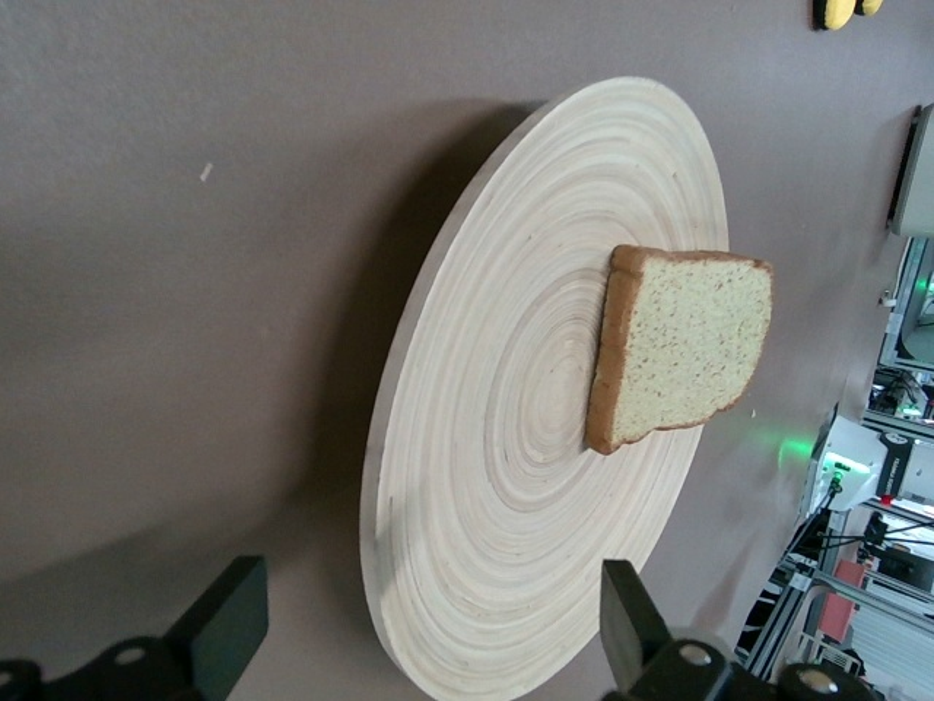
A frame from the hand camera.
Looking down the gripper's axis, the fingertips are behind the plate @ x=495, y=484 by 3.9 in.
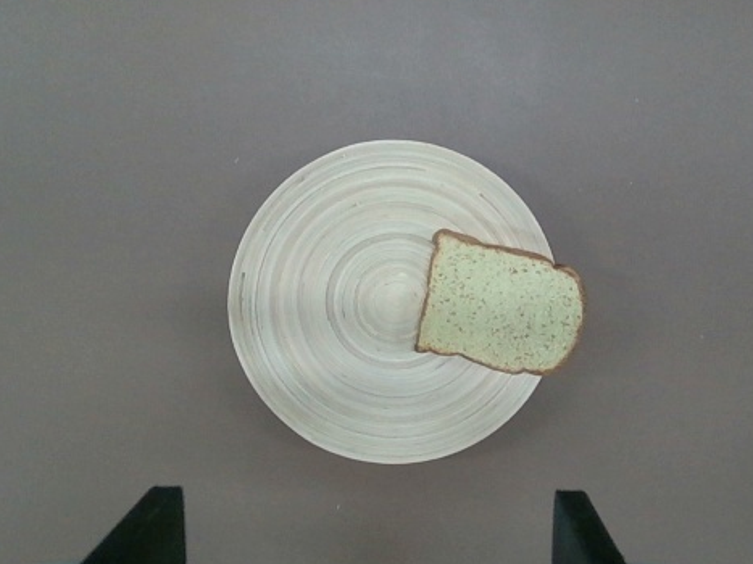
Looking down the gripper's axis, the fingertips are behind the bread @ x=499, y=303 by 15.4 in.
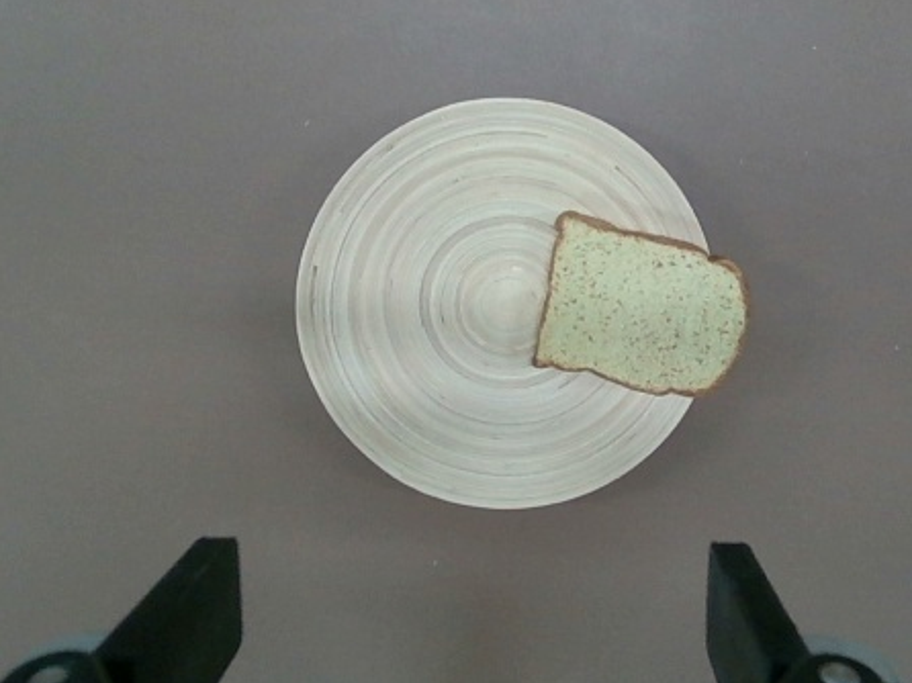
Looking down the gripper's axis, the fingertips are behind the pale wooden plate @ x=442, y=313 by 16.8 in.
